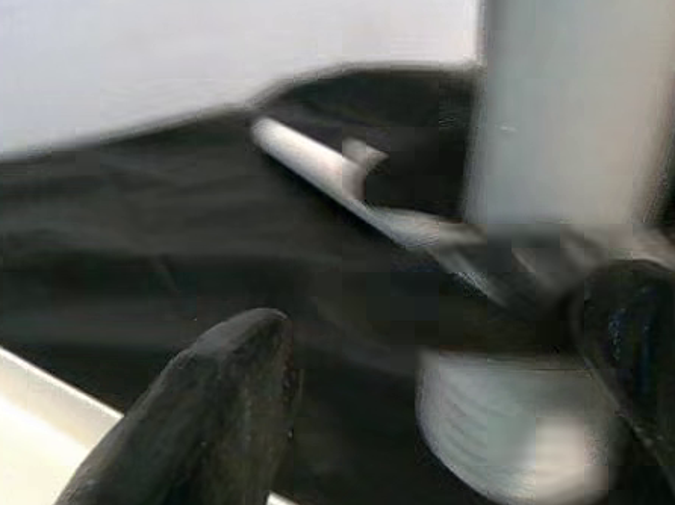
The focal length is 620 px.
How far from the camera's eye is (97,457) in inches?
2.60

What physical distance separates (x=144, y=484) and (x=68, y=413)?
229 millimetres

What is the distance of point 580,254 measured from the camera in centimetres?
9.9

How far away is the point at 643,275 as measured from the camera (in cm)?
8.3

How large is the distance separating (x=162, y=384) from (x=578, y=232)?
0.075 meters

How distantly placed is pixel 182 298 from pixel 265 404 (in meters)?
0.295

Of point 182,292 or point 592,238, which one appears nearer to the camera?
point 592,238

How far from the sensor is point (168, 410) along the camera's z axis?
0.070 meters

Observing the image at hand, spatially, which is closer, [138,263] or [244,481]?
[244,481]

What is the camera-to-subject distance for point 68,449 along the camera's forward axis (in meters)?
0.253

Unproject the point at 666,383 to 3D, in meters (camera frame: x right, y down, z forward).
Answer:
(0.043, 0.017, 0.076)

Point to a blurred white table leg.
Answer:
[587, 52]

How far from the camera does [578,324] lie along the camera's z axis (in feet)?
0.299

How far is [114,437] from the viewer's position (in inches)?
2.67

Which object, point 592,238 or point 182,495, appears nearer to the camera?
point 182,495

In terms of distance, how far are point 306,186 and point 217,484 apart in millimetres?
411

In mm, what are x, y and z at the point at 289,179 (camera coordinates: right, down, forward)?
(-36, -57, 487)

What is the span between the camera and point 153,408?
0.232 feet
